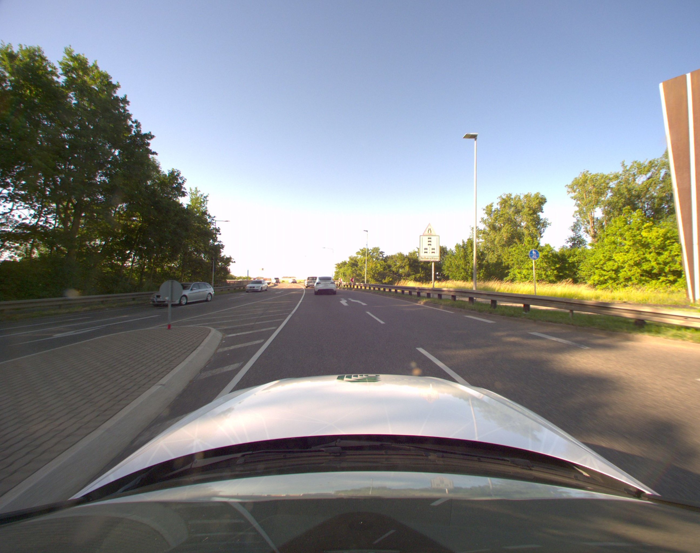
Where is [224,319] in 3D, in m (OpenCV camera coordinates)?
(-4.97, 1.67, 10.00)

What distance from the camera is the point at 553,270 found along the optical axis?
149 ft

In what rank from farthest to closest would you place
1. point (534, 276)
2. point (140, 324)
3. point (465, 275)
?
point (465, 275), point (534, 276), point (140, 324)

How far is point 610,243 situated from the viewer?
1512 inches

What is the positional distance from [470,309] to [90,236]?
26.4m

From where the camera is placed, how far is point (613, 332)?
5.97m

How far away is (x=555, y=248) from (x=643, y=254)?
11.0m

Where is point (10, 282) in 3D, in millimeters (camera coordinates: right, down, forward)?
(-17526, 369, 13318)

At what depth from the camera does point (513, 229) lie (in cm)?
5928

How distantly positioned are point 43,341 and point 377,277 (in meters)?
44.1

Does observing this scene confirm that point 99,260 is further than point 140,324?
Yes

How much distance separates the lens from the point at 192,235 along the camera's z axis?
2444cm

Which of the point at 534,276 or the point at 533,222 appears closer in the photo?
the point at 534,276

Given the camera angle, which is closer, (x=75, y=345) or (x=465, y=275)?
(x=75, y=345)

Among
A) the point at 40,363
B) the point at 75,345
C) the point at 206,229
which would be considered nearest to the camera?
the point at 40,363

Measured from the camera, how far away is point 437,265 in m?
67.6

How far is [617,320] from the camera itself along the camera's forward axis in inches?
286

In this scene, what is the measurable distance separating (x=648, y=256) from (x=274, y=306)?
160 ft

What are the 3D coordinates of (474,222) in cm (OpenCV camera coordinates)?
(591, -258, 1291)

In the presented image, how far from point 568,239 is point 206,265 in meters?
77.3

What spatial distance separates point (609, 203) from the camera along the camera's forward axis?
52.0 m

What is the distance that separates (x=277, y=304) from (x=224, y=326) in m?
6.55

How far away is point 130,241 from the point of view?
1870cm
